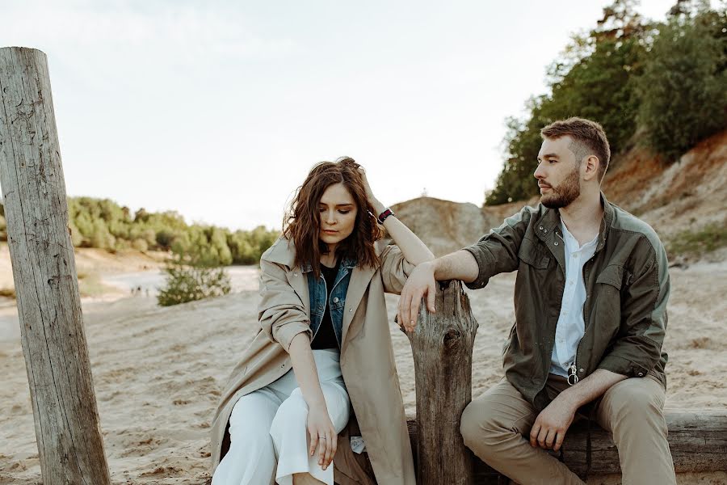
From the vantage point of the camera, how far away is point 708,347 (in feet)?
17.8

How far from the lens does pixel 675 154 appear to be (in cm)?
1341

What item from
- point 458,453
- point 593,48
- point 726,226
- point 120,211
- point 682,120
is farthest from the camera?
point 120,211

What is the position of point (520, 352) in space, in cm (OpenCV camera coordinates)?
(76, 53, 290)

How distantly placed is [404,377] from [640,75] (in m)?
13.5

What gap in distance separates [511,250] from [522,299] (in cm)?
26

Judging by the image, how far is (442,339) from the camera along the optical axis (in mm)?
2641

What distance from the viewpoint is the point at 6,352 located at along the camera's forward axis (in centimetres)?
795

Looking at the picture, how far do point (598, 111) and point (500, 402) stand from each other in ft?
48.1

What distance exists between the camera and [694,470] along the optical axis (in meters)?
2.75

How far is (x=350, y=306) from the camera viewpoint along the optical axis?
2.84m

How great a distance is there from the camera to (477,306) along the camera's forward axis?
8.35 metres

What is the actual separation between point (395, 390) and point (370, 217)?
85 cm

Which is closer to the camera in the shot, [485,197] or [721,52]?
[721,52]

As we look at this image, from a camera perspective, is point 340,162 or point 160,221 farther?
point 160,221

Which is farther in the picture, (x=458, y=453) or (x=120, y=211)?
(x=120, y=211)

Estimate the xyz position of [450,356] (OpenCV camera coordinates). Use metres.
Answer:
(0.38, 0.50, 2.66)

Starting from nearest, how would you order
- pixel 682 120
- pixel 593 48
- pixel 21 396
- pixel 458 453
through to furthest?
1. pixel 458 453
2. pixel 21 396
3. pixel 682 120
4. pixel 593 48

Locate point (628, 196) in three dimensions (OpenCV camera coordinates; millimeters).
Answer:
(6094, -1067, 13797)

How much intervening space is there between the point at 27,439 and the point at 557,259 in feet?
13.2

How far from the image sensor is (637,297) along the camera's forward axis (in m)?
2.71

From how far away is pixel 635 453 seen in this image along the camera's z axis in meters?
2.38

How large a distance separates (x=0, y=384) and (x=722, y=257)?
9685 millimetres
